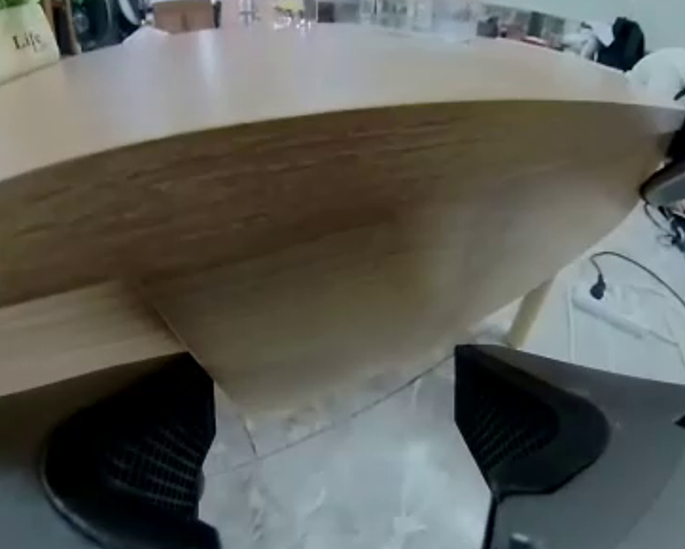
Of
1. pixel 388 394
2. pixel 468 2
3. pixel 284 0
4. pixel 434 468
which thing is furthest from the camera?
pixel 388 394

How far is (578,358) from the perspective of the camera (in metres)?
0.47

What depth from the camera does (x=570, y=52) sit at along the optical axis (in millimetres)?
1405

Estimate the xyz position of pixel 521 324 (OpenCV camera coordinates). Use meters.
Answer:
(0.300, 0.094, 0.453)

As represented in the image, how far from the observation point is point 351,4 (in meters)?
2.76

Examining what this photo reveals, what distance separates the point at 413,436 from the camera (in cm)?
40.4

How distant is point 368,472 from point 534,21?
3157 millimetres

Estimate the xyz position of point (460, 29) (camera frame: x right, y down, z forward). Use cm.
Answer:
(7.6, -14.7, 12.9)

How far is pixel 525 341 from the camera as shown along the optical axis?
0.50m

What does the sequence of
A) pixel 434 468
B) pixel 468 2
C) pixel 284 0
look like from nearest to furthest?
pixel 468 2 → pixel 284 0 → pixel 434 468

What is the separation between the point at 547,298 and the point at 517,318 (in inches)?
7.39

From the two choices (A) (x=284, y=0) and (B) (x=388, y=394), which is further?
(B) (x=388, y=394)

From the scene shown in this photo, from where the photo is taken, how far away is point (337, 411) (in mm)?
426

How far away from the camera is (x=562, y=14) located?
139.4 centimetres

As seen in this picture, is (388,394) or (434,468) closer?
(434,468)

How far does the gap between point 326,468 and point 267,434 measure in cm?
9.4

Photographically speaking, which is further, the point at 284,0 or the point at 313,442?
the point at 313,442

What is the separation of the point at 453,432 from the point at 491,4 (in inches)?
129.39

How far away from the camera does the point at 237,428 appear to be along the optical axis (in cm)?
39.6

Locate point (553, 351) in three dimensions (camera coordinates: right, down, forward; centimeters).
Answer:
(39.4, 16.0, 48.4)

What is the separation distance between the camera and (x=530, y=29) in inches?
65.89

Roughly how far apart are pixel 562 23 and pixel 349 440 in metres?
3.06

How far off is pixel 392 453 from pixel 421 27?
478mm
